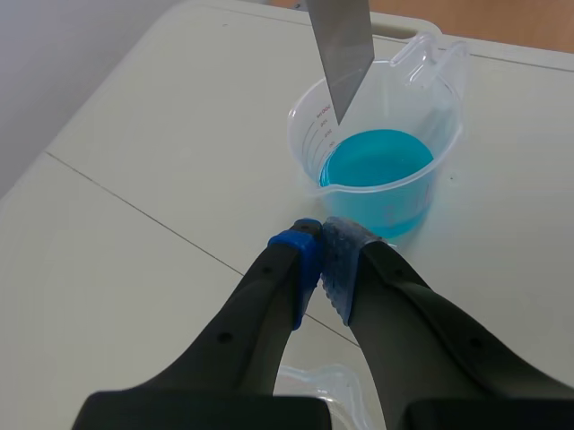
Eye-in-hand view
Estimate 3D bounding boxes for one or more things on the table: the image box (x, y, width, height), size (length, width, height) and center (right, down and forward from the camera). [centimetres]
clear plastic measuring cup: [288, 33, 180, 204], [18.0, 9.8, 8.2], [9.0, -6.3, 24.0] cm

